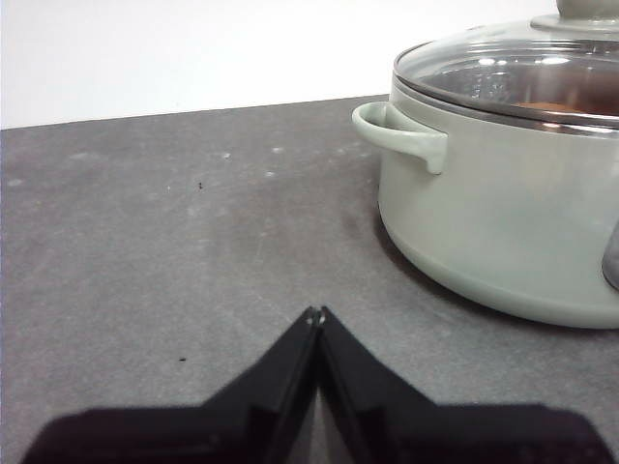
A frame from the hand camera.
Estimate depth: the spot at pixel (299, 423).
97 mm
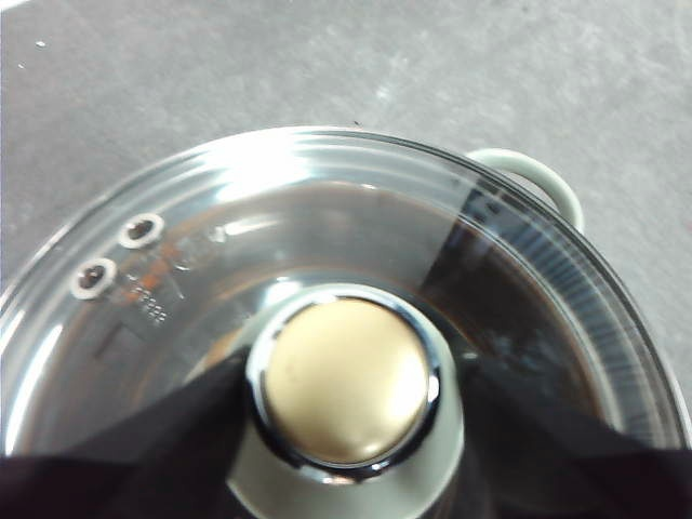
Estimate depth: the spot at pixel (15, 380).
167 mm
